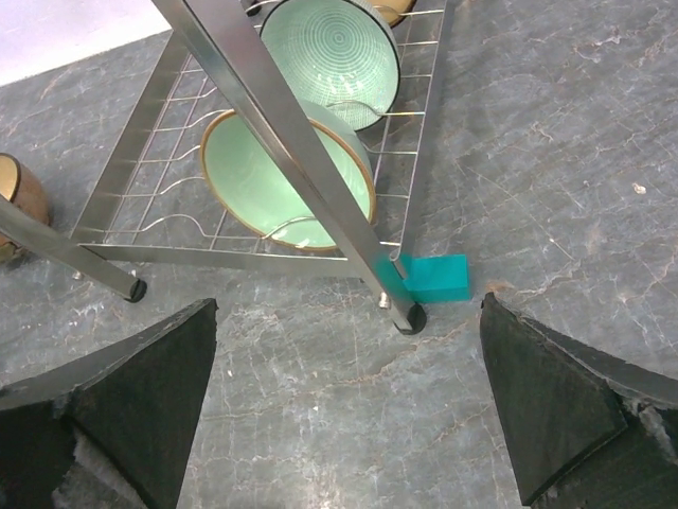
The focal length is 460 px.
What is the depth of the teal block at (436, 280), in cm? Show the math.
Actual size: about 3.3 cm
Opposite edges: (435, 257), (437, 303)
Size in the image = sqrt((437 - 435)^2 + (303 - 257)^2) = 46 px
Depth = focal length * actual size / size in the image = 460 * 3.3 / 46 = 33.0 cm
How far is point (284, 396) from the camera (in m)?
0.337
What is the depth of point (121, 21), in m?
0.638
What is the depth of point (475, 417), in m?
0.291
